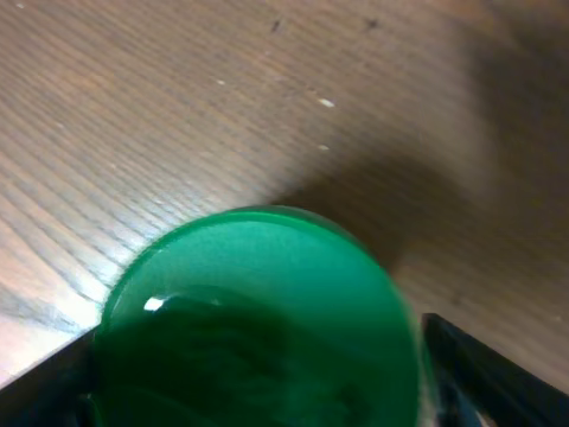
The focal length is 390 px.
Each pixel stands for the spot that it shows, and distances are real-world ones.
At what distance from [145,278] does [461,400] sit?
7.0cm

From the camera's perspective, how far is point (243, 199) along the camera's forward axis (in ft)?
0.51

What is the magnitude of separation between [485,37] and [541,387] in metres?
0.13

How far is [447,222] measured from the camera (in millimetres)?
148

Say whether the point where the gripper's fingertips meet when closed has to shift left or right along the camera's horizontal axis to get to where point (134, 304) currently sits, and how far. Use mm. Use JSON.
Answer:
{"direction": "left", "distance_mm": 23}

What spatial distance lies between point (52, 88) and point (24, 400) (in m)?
0.14

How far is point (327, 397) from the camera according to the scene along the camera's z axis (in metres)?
0.07

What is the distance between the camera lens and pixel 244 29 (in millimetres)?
154

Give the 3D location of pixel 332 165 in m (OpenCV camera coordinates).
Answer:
(0.019, -0.019, 0.151)

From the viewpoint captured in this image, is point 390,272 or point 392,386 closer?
point 392,386

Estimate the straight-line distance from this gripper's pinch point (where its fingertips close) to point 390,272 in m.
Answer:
0.07

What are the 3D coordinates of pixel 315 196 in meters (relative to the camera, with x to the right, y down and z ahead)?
(0.012, -0.007, 0.152)

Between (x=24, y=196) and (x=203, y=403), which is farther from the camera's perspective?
(x=24, y=196)

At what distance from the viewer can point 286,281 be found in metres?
0.07

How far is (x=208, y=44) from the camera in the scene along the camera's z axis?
6.12 inches

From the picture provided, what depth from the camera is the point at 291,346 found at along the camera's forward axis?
2.75 inches

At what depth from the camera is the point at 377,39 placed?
0.494 feet

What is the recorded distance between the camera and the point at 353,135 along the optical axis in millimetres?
151

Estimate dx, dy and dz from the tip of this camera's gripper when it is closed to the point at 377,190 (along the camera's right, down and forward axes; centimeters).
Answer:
(4.1, -4.3, 5.5)

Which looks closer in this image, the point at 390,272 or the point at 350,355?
the point at 350,355

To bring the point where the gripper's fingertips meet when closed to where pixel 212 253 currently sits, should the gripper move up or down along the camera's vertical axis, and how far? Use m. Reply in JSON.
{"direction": "up", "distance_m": 0.027}

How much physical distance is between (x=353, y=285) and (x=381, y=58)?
0.11m

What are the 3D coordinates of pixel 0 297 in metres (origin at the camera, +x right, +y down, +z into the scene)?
(-0.126, 0.037, 0.162)

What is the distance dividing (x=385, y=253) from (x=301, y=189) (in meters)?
0.04

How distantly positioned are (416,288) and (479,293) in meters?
0.02
